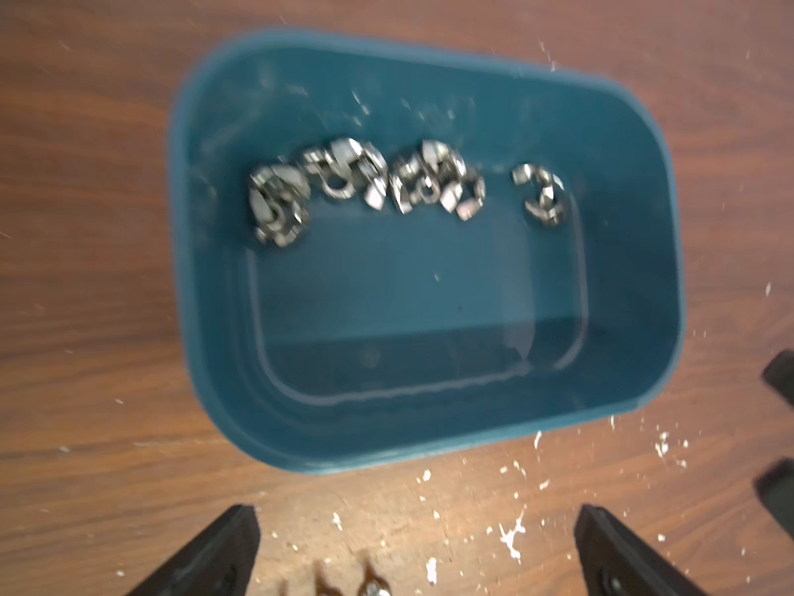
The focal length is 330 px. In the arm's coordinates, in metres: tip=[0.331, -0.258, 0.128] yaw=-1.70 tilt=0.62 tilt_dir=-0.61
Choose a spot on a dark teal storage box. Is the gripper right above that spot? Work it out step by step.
Dark teal storage box: pixel (410, 336)
Spot straight below the gripper: (382, 467)
Gap right in the image ≈ 0.033 m
Gap up in the image ≈ 0.051 m
Image right, in the arm's axes = (cos(yaw), sin(yaw)) = (cos(-1.70), sin(-1.70)) = (-0.129, -0.992)
Image up, in the arm's axes = (-sin(yaw), cos(yaw)) = (0.992, -0.129)
Move = gap right × image right + gap up × image up = 0.033 × (-0.129, -0.992) + 0.051 × (0.992, -0.129) = (0.046, -0.039) m
Goal = tip + move = (0.331, -0.258) + (0.046, -0.039) = (0.377, -0.297) m
Distance to move = √(0.046² + (-0.039)²) = 0.060 m
Lined up (within 0.02 m)? 0.060 ≥ 0.02, so no
